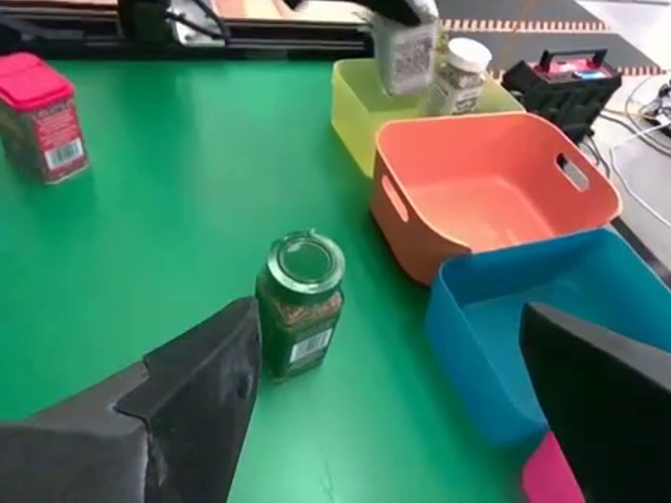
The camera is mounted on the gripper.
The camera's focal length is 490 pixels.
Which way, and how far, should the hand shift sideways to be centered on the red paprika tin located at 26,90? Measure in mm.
255 mm left.
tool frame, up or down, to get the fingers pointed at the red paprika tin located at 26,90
Up.
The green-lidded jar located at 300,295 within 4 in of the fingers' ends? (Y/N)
N.
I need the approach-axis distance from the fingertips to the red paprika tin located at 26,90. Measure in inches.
11.0 in.
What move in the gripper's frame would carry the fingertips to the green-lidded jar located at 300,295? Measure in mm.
39 mm left; 68 mm down; 139 mm forward.
